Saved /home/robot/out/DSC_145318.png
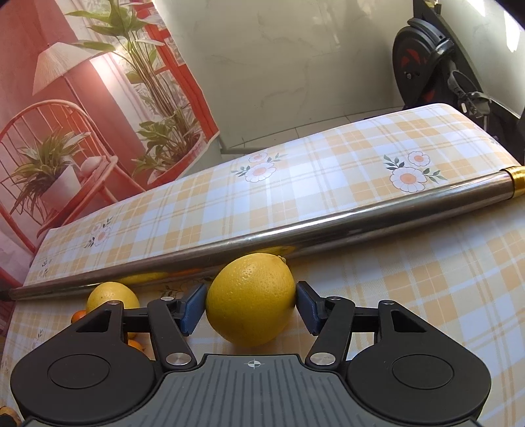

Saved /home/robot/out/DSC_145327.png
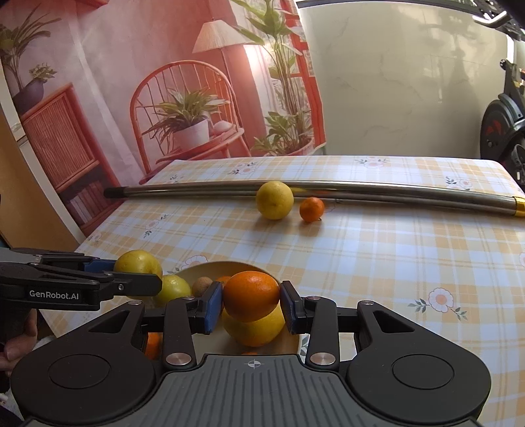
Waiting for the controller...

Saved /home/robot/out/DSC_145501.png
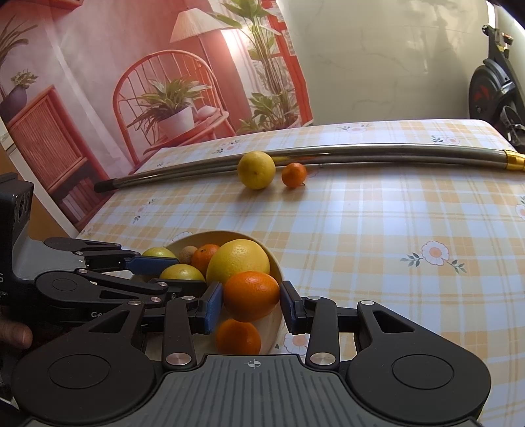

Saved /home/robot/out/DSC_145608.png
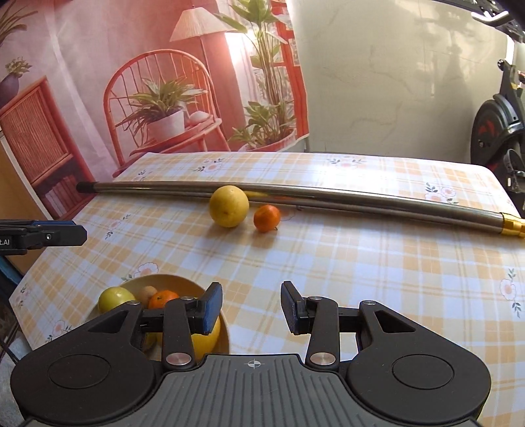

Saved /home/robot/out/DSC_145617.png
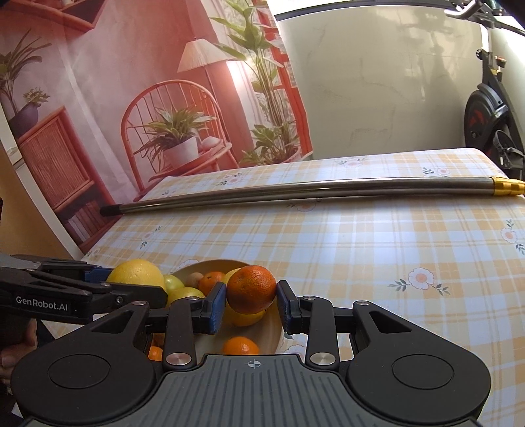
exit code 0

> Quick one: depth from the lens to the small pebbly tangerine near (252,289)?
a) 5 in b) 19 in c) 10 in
a)
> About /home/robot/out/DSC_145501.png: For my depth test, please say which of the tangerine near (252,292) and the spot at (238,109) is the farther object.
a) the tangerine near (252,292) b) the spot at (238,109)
b)
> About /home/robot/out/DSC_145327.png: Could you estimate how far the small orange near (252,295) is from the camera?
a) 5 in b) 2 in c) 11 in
a)
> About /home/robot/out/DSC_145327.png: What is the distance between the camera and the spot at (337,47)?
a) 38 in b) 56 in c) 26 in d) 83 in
a)
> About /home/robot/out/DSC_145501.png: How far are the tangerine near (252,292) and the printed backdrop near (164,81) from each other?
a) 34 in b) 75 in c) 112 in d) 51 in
a)
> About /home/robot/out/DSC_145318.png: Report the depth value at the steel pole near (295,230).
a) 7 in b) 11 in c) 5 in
a)
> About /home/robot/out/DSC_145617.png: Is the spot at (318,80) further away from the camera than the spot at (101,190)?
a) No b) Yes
b)
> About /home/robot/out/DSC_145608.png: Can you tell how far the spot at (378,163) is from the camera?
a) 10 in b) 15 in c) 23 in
b)
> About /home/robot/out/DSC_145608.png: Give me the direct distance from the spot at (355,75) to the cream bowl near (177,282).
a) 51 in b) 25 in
a)
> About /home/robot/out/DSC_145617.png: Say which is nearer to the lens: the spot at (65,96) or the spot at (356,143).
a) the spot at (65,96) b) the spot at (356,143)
a)
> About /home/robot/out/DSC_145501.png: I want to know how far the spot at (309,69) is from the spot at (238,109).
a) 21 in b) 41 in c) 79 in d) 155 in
a)
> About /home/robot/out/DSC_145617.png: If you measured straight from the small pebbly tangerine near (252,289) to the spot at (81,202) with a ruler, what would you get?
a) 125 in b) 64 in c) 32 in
c)
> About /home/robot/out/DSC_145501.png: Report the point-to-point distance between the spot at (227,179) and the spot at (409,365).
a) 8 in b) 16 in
b)
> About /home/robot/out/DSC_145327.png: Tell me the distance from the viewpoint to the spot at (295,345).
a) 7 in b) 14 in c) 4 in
a)
